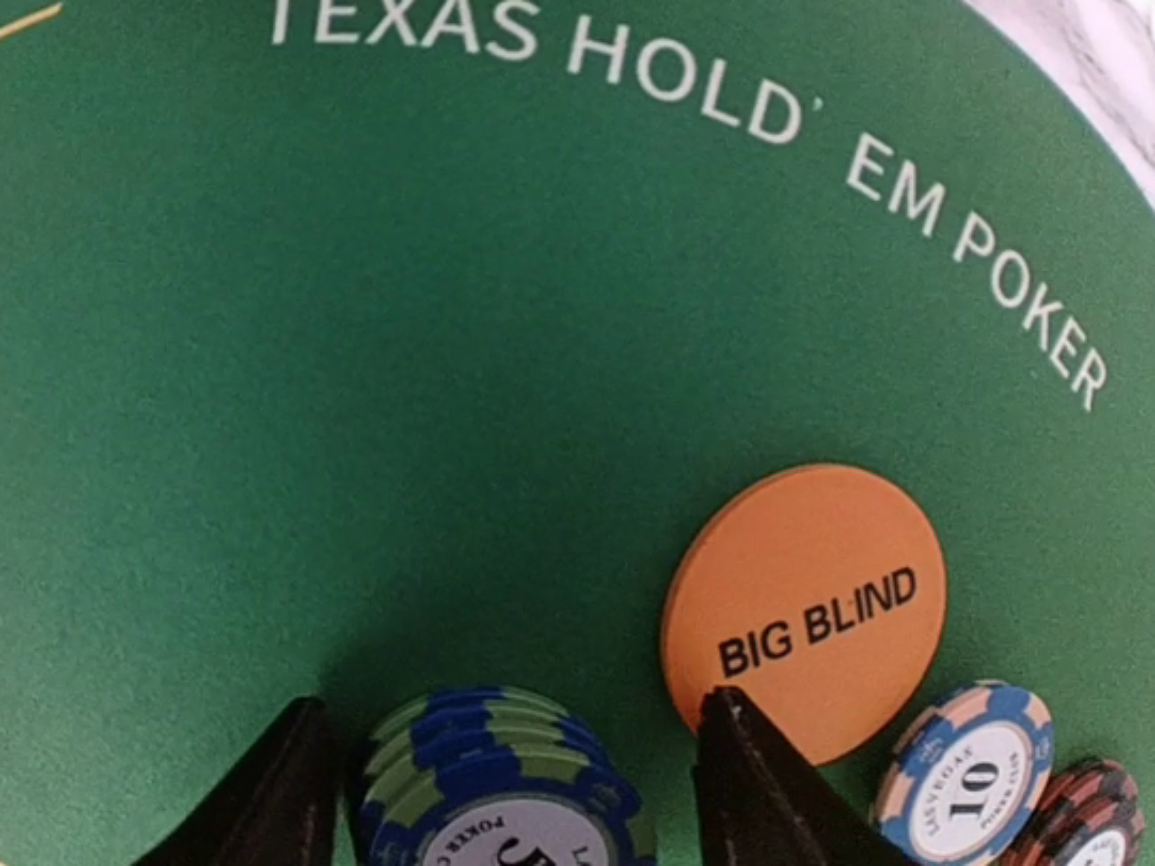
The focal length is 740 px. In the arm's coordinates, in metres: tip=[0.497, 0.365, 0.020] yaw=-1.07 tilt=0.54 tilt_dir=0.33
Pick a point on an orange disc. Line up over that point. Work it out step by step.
Orange disc: at (805, 602)
Spot straight below the gripper: (518, 734)
Gap right in the picture: about 0.043 m
Gap up in the picture: about 0.016 m
Picture right, in the arm's axes = (cos(yaw), sin(yaw)) = (cos(-1.07), sin(-1.07)) = (0.480, -0.877)
Picture up, in the arm's axes = (-sin(yaw), cos(yaw)) = (0.877, 0.480)
Move = gap right * picture right + gap up * picture up = 0.043 * (0.480, -0.877) + 0.016 * (0.877, 0.480) = (0.035, -0.030) m
New position = tip + move = (0.497, 0.365) + (0.035, -0.030) = (0.532, 0.335) m
Distance to move = sqrt(0.035^2 + (-0.030)^2) = 0.046 m
Lined up before moving (within 0.02 m)? 0.046 >= 0.02, so no
